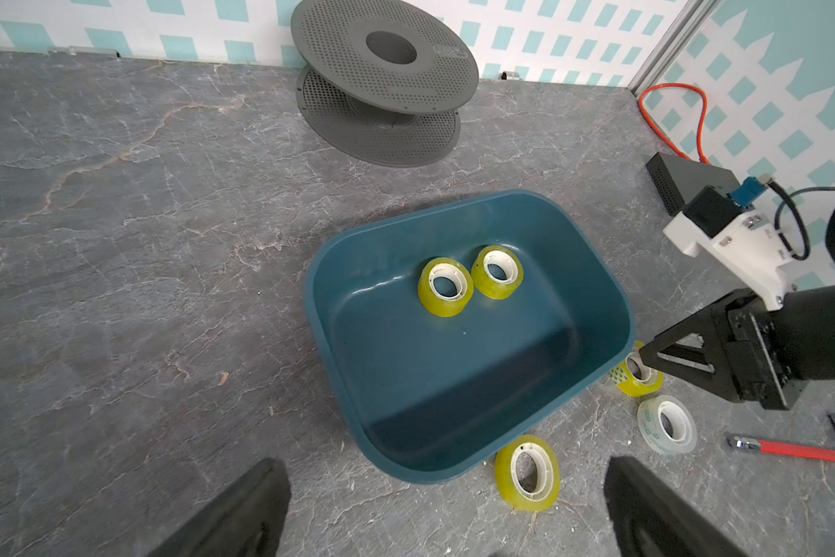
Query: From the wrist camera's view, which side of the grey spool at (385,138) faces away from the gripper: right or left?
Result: Left
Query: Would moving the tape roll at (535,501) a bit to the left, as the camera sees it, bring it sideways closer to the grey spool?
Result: Yes
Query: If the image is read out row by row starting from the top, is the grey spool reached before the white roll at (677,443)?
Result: Yes
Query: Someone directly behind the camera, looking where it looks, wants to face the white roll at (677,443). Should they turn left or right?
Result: Right
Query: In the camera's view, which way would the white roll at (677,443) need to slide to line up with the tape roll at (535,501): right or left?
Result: Left
